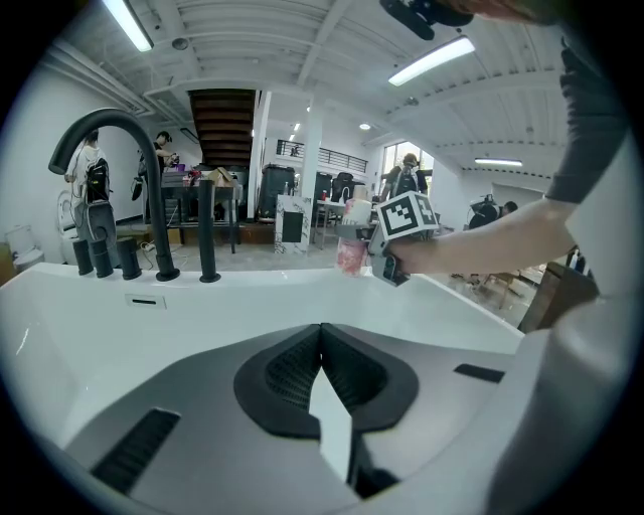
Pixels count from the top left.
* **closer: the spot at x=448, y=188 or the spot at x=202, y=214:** the spot at x=202, y=214
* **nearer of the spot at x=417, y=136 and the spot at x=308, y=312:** the spot at x=308, y=312
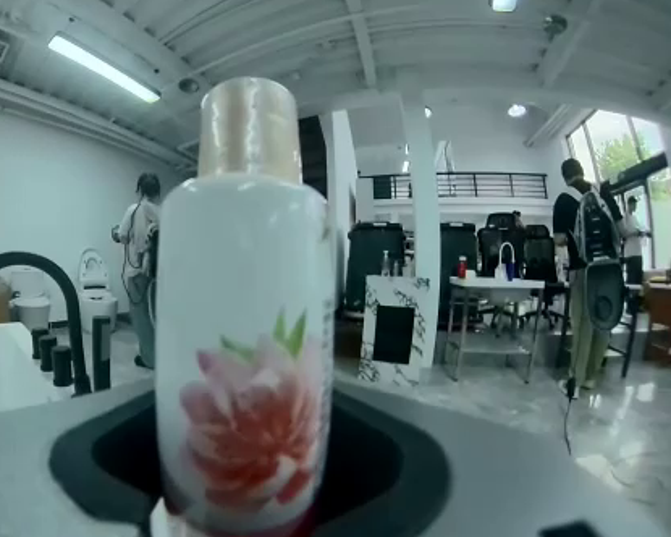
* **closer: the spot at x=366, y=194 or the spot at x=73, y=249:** the spot at x=73, y=249
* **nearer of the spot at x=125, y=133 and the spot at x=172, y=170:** the spot at x=125, y=133
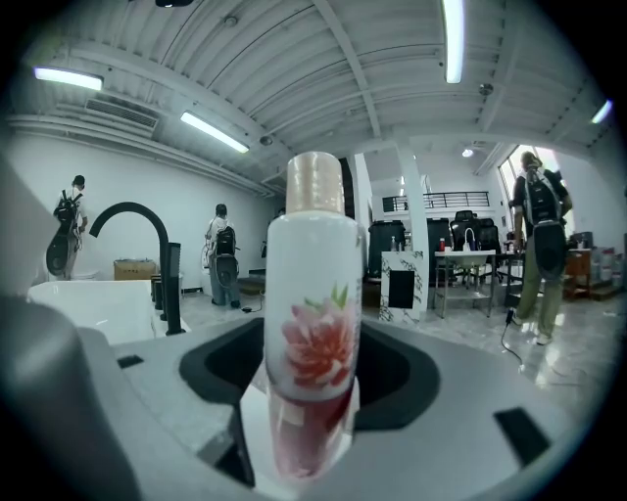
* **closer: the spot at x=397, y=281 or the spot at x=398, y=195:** the spot at x=397, y=281
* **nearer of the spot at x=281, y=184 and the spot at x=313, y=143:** the spot at x=313, y=143
